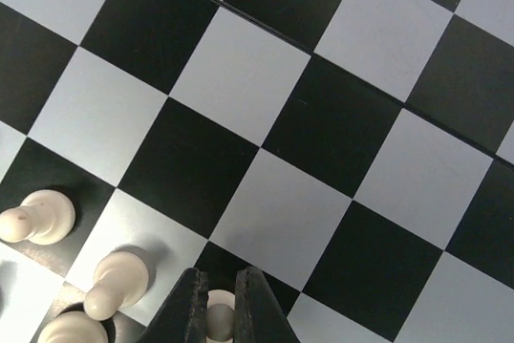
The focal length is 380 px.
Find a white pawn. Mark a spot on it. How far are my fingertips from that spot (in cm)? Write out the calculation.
Where the fingertips would meet: pixel (224, 284), depth ≈ 9.6 cm
White pawn: pixel (43, 220), depth ≈ 10.0 cm
Forward = object depth - fingertip depth = 10.0 - 9.6 = 0.4 cm
Right of the fingertips ≈ -4.8 cm
Down from the fingertips ≈ -1.6 cm
Straight-line distance = √(forward² + right² + down²) = √(0.4² + (-4.8)² + (-1.6)²) = 5.1 cm
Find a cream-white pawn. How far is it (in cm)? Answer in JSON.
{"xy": [121, 275], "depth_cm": 10.0}
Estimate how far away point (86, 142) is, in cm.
11.2
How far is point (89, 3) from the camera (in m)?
0.113
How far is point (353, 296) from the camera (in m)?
0.111
